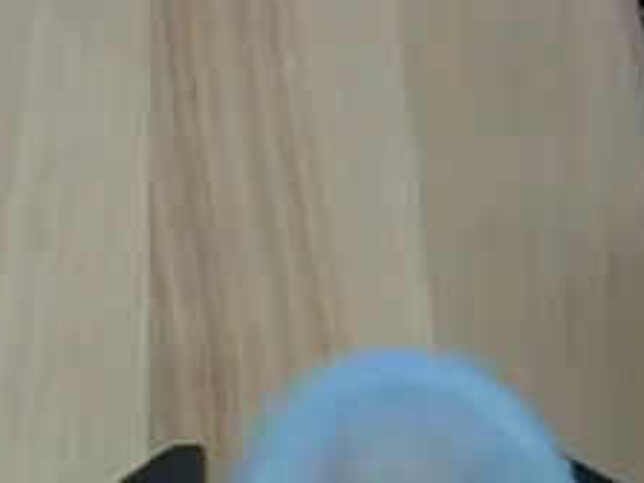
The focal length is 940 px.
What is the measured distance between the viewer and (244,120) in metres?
0.173

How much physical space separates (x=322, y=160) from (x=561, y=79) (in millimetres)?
52

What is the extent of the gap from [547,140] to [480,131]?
0.013 metres

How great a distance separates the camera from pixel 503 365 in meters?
0.158

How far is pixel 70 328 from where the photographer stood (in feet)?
0.493

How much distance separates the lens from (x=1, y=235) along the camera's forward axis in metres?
0.156

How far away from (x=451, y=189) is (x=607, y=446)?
53 millimetres

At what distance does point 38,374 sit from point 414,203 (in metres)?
0.072

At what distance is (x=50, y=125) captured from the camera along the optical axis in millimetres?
167

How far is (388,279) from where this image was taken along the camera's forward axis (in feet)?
0.532

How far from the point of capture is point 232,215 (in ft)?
0.538

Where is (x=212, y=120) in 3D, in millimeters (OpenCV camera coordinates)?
(-20, -22, 172)

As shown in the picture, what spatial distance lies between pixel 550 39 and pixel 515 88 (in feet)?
0.049

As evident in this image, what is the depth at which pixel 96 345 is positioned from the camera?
5.88 inches

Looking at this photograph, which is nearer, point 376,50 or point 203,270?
point 203,270

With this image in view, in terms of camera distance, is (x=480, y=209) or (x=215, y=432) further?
(x=480, y=209)

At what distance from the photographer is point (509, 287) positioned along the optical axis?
0.165 meters

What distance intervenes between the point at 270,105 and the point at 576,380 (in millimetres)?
73

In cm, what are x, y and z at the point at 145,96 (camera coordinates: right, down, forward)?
(-3.2, -2.6, 17.3)

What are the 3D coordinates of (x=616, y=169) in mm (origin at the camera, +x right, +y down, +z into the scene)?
(55, -13, 180)
